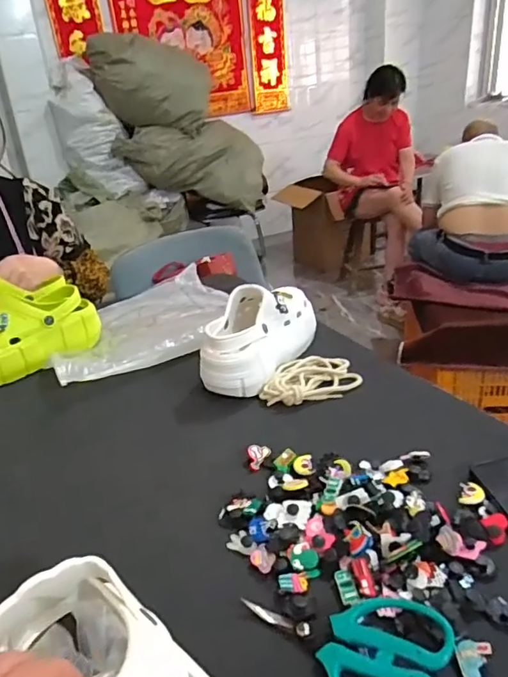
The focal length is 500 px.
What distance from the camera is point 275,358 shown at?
71.2cm

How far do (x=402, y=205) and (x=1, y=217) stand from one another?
2.083 m

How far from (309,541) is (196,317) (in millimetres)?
509

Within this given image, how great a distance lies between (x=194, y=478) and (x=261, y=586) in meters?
0.162

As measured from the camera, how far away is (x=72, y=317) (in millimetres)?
835

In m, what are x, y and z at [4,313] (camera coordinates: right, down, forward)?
(-0.389, -0.038, 0.786)

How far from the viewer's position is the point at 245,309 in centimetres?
81.2

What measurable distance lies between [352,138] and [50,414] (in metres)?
2.412

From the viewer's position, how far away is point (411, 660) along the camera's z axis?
338 mm

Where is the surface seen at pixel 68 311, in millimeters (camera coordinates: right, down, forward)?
(-306, -44, 835)

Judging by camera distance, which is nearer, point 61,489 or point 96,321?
point 61,489

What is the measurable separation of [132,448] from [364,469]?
0.275m

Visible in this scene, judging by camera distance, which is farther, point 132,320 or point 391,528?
point 132,320

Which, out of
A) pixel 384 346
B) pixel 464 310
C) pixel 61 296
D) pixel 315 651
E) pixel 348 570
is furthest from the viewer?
pixel 384 346

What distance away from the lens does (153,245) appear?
5.169 ft

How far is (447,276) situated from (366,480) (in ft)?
5.430

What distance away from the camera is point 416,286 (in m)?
2.001

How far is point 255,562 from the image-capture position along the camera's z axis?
1.422 ft

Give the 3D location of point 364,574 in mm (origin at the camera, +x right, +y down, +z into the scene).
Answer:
(89, 190, 407)

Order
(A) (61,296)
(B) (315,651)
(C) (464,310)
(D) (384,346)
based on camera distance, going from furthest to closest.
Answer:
(D) (384,346), (C) (464,310), (A) (61,296), (B) (315,651)

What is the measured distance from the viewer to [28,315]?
0.800 metres

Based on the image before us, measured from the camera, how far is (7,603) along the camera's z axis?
1.040ft

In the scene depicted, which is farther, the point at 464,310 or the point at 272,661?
the point at 464,310
